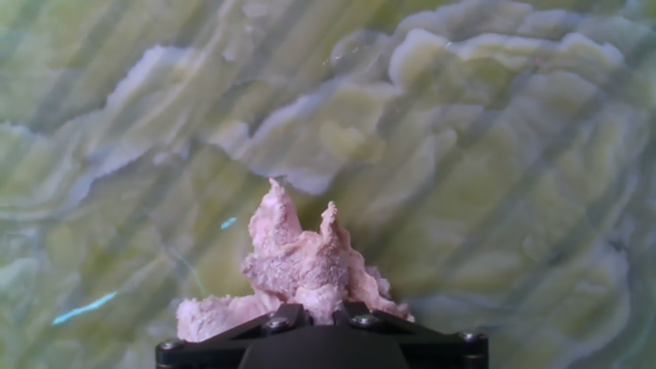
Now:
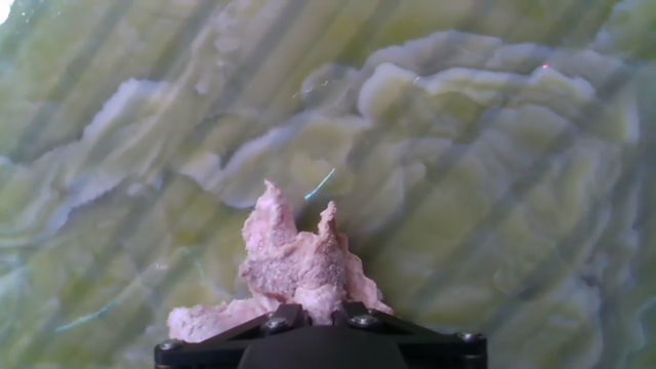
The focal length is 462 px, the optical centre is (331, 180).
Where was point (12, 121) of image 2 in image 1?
[31, 89]
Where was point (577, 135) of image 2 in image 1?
[606, 101]
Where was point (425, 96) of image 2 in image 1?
[457, 62]
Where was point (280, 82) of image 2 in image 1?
[310, 49]
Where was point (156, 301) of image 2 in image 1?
[181, 274]
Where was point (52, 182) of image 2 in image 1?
[74, 152]
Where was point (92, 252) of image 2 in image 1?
[115, 224]
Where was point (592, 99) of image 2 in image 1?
[621, 65]
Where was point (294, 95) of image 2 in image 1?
[324, 62]
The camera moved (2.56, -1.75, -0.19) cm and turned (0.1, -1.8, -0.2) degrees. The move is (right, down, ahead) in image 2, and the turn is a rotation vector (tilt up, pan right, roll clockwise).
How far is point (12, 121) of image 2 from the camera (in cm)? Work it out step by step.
Same point in image 1: (31, 89)
Lens distortion: small
With the camera's turn undone = (31, 89) rotated by (-0.1, 1.8, 0.2) degrees = (52, 91)
Disparity in x = 52 − 12 = 40 px
Pixels from centre = 52 − 331 = -279 px
Depth = (focal length × move right − pixels from centre × move ahead) ÷ disparity = (462 × 2.56 − (-279) × (-0.19)) ÷ 40 = (1182.72 − 53.01) ÷ 40 = 1129.71 ÷ 40 = 28.2 cm
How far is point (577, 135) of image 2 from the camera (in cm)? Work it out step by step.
Same point in image 1: (606, 101)
Lens distortion: small
With the camera's turn undone = (606, 101) rotated by (-0.1, 1.8, 0.2) degrees = (626, 101)
Disparity in x = 626 − 577 = 49 px
Pixels from centre = 626 − 331 = 295 px
Depth = (focal length × move right − pixels from centre × move ahead) ÷ disparity = (462 × 2.56 − 295 × (-0.19)) ÷ 49 = (1182.72 − (-56.05)) ÷ 49 = 1238.77 ÷ 49 = 25.3 cm
